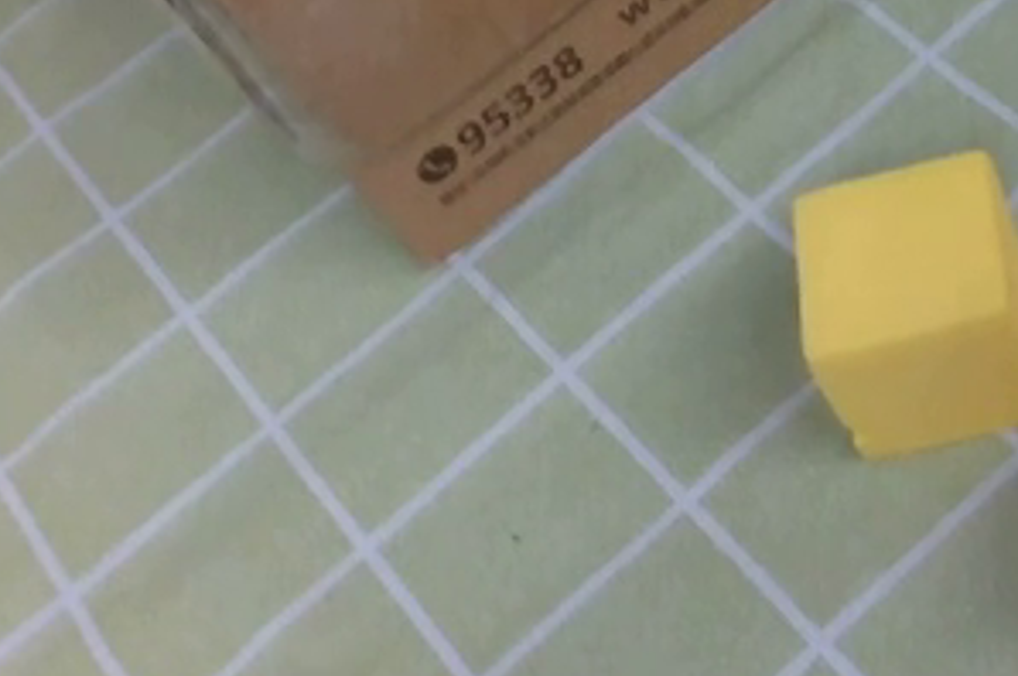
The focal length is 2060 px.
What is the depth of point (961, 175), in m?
0.35
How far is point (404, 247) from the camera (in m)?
0.42
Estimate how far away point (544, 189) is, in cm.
42.4
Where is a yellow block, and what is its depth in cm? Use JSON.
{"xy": [924, 343], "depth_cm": 33.6}
